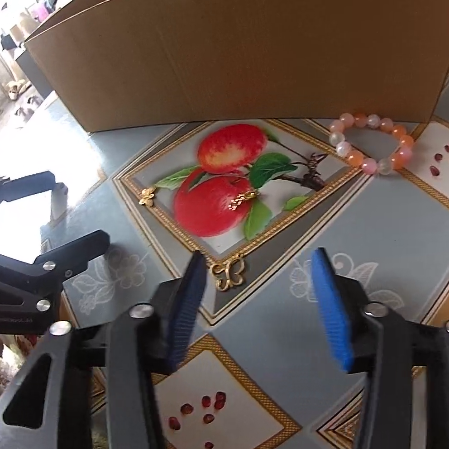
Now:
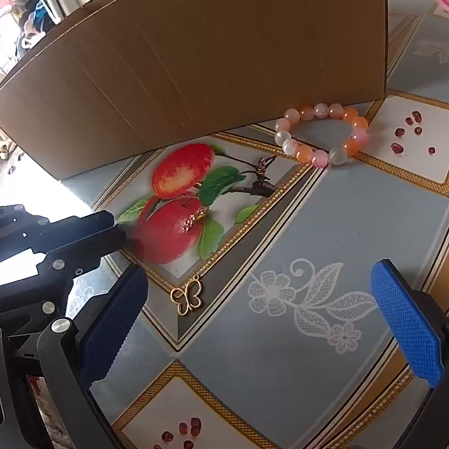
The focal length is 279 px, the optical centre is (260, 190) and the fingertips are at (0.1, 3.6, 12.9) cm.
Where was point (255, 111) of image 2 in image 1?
[312, 107]
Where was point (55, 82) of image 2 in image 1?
[121, 31]
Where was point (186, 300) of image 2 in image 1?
[227, 277]
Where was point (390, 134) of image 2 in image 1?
[430, 156]
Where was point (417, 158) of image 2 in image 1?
out of view
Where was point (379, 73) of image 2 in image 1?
[431, 100]
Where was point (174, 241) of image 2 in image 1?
[219, 217]
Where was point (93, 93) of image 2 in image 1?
[160, 51]
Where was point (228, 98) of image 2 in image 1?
[295, 89]
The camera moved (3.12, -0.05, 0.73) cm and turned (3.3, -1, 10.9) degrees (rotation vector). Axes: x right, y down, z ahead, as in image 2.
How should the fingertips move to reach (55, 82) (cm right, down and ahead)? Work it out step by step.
In image 1: (121, 31)
Lens distortion: too large to triangulate
Depth ≈ 12.9 cm
Right of the camera ≈ -12.7 cm
Down from the camera ≈ -6.7 cm
Offset = (right, down, depth) − fingertips = (-12.7, -6.7, 12.9) − (0.1, 3.6, 12.9) = (-12.8, -10.3, 0.0) cm
If I closed now, would that point be between the fingertips? no
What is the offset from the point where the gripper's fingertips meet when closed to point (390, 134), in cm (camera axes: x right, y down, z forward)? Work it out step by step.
In image 1: (430, 156)
Lens distortion: too large to triangulate
Depth ≈ 14.7 cm
Right of the camera ≈ 7.5 cm
Down from the camera ≈ -3.3 cm
Offset = (right, down, depth) − fingertips = (7.5, -3.3, 14.7) − (0.1, 3.6, 12.9) = (7.4, -6.9, 1.8) cm
If I closed now, would that point be between the fingertips? no
